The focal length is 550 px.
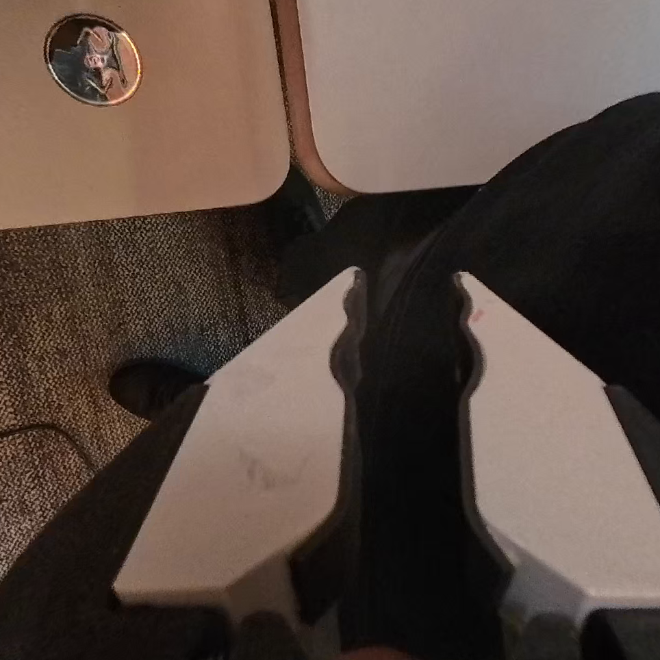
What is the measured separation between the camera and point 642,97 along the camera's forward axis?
0.230 m

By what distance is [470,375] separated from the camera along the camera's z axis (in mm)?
102

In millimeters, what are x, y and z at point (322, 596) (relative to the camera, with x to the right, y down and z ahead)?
(0, 35, 74)

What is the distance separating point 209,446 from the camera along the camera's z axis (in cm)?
8.6

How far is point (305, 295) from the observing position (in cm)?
80.8

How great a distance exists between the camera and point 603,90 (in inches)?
10.83

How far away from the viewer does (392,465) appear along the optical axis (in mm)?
192

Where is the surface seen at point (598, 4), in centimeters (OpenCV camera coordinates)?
(14.0, -16.8, 26.5)

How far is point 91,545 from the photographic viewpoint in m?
0.074

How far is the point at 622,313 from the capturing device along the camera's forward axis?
0.470 feet

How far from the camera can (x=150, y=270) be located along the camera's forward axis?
983mm
